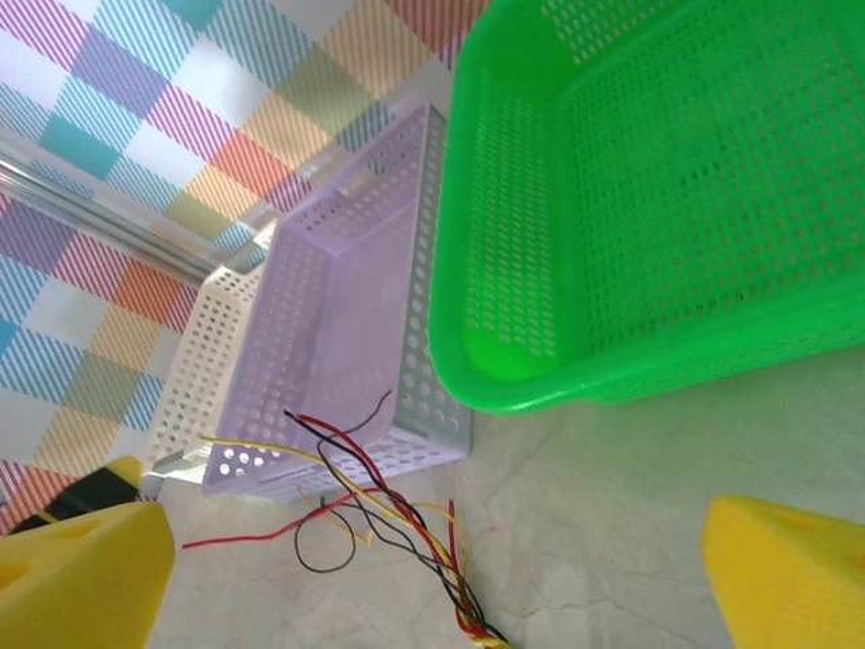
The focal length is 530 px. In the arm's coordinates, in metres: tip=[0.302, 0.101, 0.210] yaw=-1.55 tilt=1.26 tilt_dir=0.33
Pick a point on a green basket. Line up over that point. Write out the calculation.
Green basket: at (649, 202)
Where the gripper would land: below the image
Offset right in the image ~ 0.020 m
Offset up in the image ~ 0.250 m
Image right, in the arm's axes = (cos(yaw), sin(yaw)) = (cos(-1.55), sin(-1.55)) = (0.021, -1.000)
Image up, in the arm's axes = (-sin(yaw), cos(yaw)) = (1.000, 0.021)
Move = offset right * image right + offset up * image up = 0.020 * (0.021, -1.000) + 0.250 * (1.000, 0.021) = (0.250, -0.015) m
Goal = tip + move = (0.302, 0.101) + (0.250, -0.015) = (0.552, 0.086) m
Length of the move = sqrt(0.250**2 + (-0.015)**2) = 0.250 m
Already lined up (within 0.02 m)? 0.250 >= 0.02, so no
